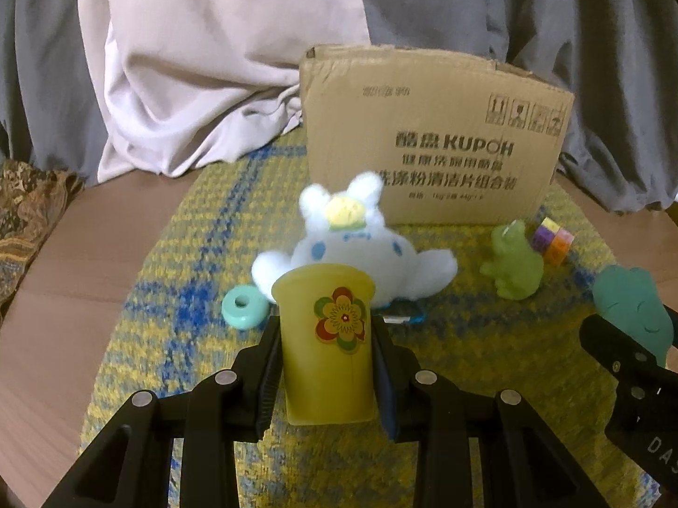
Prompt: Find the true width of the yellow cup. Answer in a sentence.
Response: For the yellow cup, the width is 31 mm.

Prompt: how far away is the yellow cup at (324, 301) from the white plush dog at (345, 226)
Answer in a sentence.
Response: Going straight from the white plush dog at (345, 226) to the yellow cup at (324, 301) covers 92 mm.

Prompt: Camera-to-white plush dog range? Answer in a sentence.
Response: The estimated depth of the white plush dog from the camera is 183 mm.

